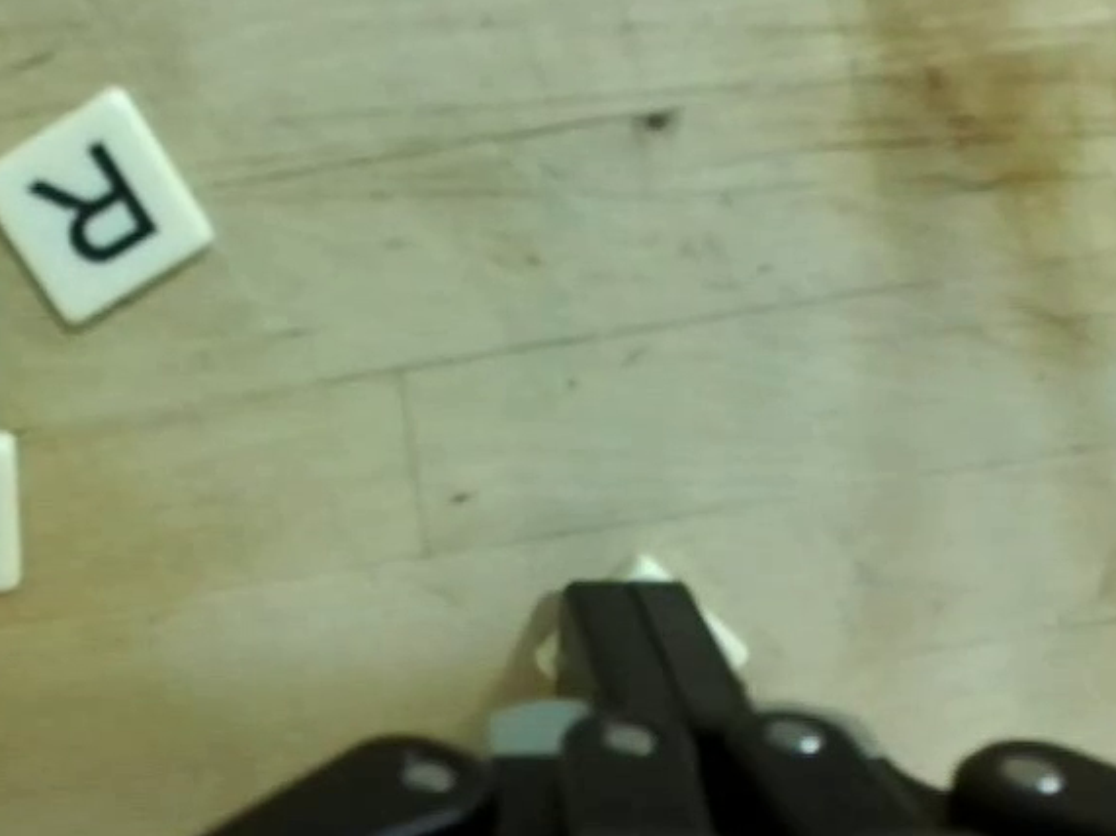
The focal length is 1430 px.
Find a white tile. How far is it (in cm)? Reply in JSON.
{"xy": [85, 192], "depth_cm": 15.0}
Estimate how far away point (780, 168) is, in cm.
15.6
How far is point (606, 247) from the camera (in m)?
0.158
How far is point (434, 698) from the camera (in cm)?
17.7
